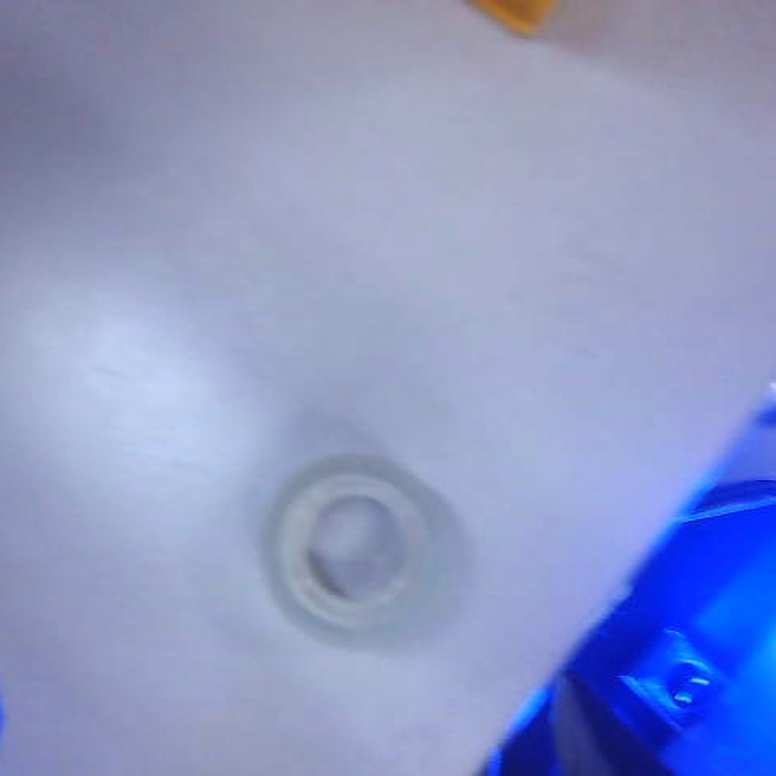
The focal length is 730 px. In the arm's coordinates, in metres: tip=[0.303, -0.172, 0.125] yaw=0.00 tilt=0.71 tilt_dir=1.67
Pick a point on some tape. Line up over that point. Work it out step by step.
Tape: pixel (354, 552)
Spot straight below the gripper: (334, 609)
Gap right in the picture ≈ 0.005 m
Gap up in the picture ≈ 0.015 m
Picture right, in the arm's axes = (cos(yaw), sin(yaw)) = (cos(0.00), sin(0.00)) = (1.000, 0.000)
Picture up, in the arm's axes = (-sin(yaw), cos(yaw)) = (0.000, 1.000)
Move = gap right * picture right + gap up * picture up = 0.005 * (1.000, 0.000) + 0.015 * (0.000, 1.000) = (0.005, 0.015) m
Goal = tip + move = (0.303, -0.172) + (0.005, 0.015) = (0.308, -0.157) m
Length of the move = sqrt(0.005^2 + 0.015^2) = 0.016 m
Lined up to begin with (within 0.02 m)? 0.016 < 0.02, so yes
